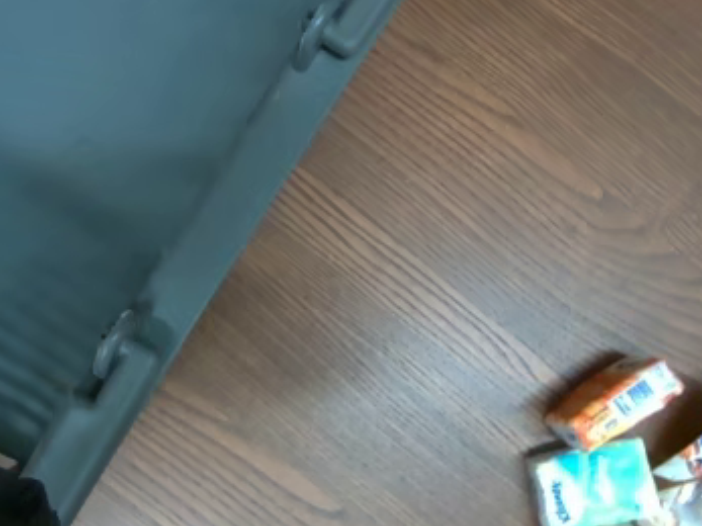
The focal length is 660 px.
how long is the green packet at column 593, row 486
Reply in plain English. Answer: The maximum extent of the green packet at column 593, row 486 is roughly 7.7 centimeters.
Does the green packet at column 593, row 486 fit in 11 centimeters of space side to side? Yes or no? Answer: yes
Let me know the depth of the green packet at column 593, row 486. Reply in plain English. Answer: The z-distance from the camera to the green packet at column 593, row 486 is 42.5 centimeters.
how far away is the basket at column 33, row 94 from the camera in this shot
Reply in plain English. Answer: The depth of the basket at column 33, row 94 is 40.8 centimeters.
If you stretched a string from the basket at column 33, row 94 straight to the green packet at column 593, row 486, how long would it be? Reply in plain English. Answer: The green packet at column 593, row 486 lies at a distance from the basket at column 33, row 94 of about 43.5 centimeters.
